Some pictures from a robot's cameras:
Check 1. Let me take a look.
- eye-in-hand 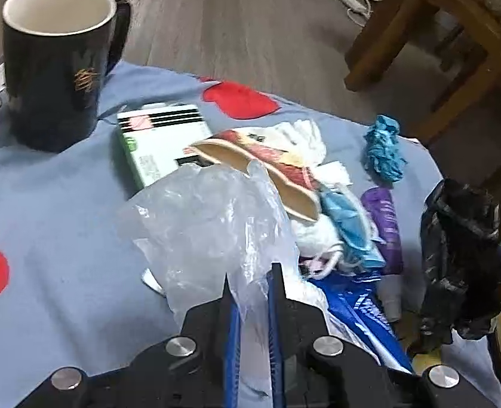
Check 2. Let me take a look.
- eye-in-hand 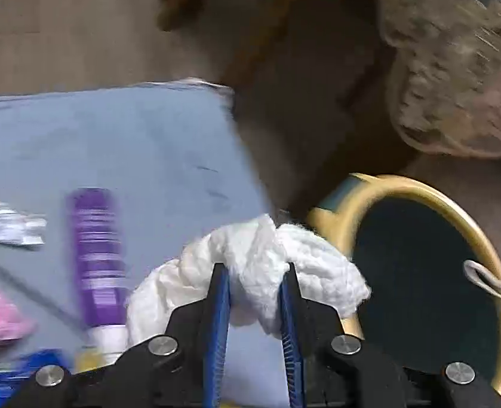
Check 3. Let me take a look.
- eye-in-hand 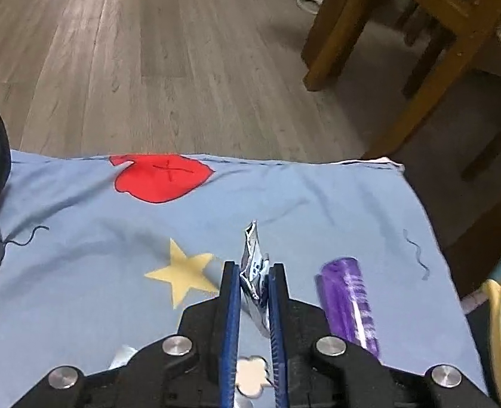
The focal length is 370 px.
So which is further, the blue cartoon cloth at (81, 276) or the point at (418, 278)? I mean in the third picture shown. Looking at the blue cartoon cloth at (81, 276) and the point at (418, 278), the one further back is the point at (418, 278).
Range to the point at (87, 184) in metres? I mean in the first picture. The depth of the point at (87, 184) is 0.259m.
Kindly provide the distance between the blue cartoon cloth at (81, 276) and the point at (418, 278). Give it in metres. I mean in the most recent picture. The point at (418, 278) lies at a distance from the blue cartoon cloth at (81, 276) of about 0.294m.
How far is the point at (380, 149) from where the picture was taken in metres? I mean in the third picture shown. The range from the camera to the point at (380, 149) is 0.679m.
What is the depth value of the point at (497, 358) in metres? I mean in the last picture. The picture puts the point at (497, 358) at a depth of 0.263m.
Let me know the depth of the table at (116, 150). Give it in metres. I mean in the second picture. The range from the camera to the table at (116, 150) is 0.278m.
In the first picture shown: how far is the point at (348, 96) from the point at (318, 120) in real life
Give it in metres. Measured point to point, the point at (318, 120) and the point at (348, 96) are 0.598m apart.
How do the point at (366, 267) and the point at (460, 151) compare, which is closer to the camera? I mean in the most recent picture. When the point at (366, 267) and the point at (460, 151) are compared by distance to the camera, the closer is the point at (366, 267).
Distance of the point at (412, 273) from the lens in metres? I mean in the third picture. The distance from the camera to the point at (412, 273) comes out to 0.324m.
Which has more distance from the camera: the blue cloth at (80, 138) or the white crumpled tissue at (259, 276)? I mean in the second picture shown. Comparing the white crumpled tissue at (259, 276) with the blue cloth at (80, 138), the object at greater depth is the blue cloth.
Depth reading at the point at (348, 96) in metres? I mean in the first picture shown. The picture puts the point at (348, 96) at a depth of 0.939m.
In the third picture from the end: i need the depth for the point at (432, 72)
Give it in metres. By my estimate, the point at (432, 72) is 1.335m from the camera.
